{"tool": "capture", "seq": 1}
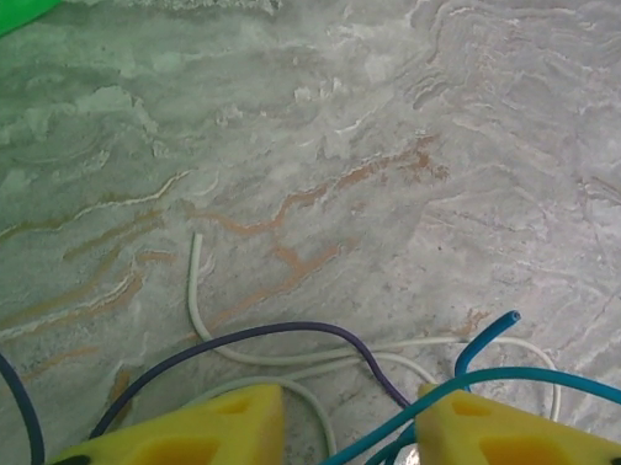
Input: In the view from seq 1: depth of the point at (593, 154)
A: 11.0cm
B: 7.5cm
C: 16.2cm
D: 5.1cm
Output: C
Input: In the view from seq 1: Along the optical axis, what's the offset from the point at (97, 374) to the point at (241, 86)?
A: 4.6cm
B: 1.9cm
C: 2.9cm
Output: C
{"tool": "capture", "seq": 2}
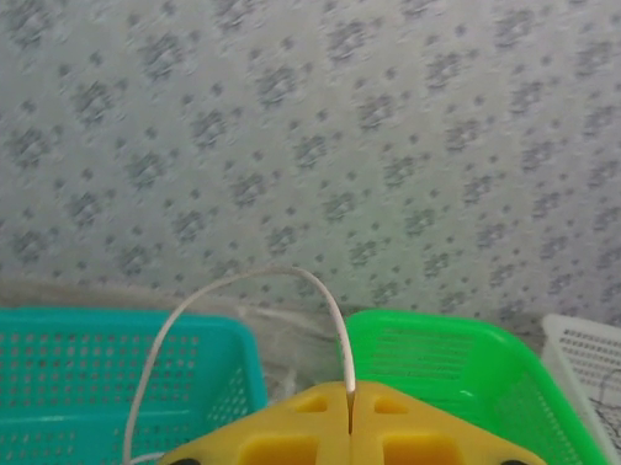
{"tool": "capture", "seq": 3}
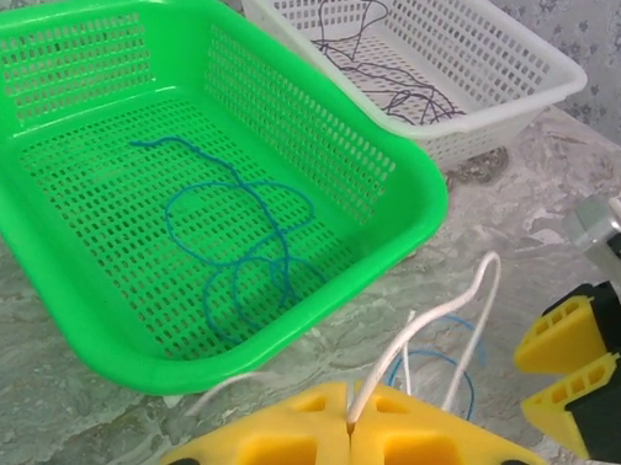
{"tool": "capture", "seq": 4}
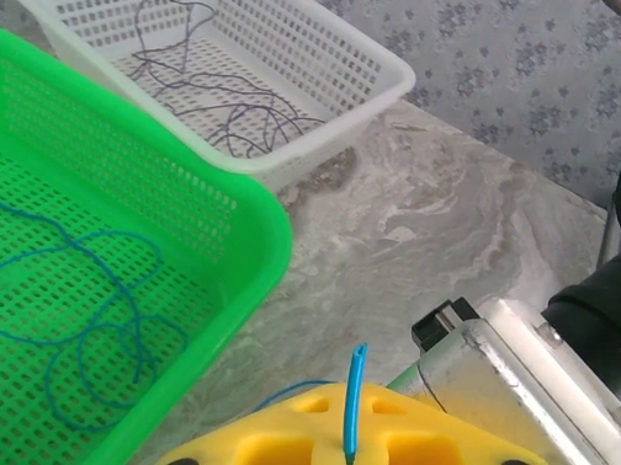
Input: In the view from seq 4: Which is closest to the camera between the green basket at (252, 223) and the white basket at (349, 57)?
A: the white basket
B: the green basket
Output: B
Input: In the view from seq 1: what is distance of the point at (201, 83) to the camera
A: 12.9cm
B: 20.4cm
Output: A
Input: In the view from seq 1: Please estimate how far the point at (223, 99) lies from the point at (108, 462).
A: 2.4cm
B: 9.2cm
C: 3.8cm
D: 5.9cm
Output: B
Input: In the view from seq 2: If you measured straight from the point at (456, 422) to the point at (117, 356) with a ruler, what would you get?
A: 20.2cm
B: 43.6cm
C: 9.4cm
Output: B
